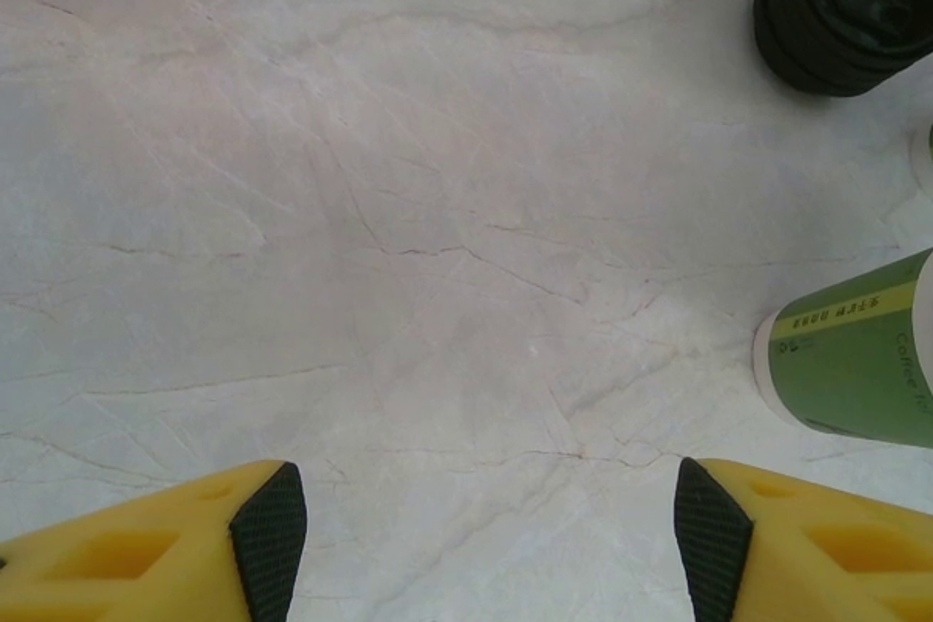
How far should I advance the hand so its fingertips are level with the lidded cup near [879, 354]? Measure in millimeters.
around 113 millimeters
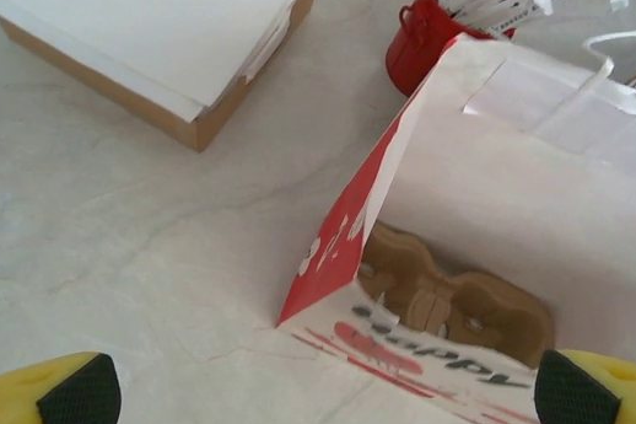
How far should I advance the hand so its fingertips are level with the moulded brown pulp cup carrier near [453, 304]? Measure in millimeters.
around 258 millimeters
